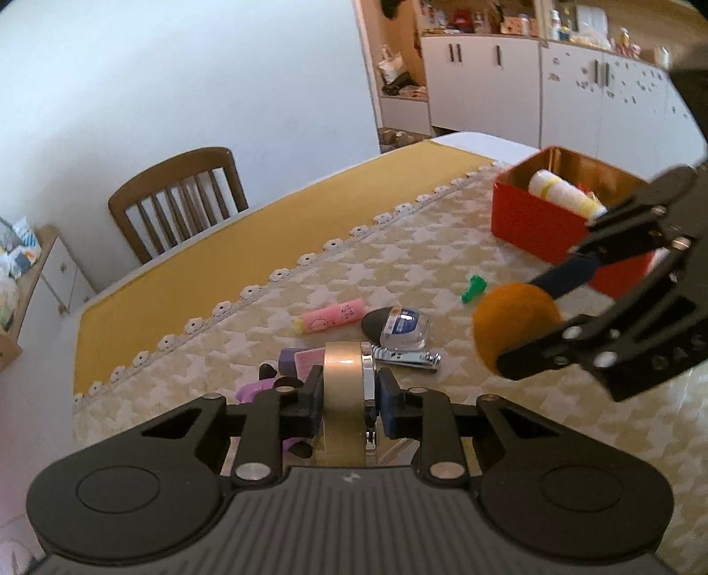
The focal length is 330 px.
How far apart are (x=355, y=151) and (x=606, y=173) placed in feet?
3.72

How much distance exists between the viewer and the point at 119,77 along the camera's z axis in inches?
25.31

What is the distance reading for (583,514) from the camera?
38 mm

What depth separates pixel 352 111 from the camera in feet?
3.93

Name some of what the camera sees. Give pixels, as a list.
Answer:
- lace-edged cream runner (398, 266)

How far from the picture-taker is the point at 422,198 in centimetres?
41.7

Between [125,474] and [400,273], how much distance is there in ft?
0.96

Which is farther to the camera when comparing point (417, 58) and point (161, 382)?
point (417, 58)

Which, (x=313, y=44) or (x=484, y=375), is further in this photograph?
(x=313, y=44)

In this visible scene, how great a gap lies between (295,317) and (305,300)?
0.87 inches

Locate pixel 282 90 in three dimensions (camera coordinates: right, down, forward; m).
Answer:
(-0.244, -0.728, 0.995)

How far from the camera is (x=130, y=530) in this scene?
0.04 meters

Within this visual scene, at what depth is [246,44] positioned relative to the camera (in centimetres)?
82.2

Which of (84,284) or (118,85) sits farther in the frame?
(84,284)

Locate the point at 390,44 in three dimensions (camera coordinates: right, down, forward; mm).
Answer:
(369, -2336, 2400)

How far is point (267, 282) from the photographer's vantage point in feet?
1.13

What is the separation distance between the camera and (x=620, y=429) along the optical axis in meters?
0.16

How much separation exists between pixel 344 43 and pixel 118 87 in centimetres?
83.2
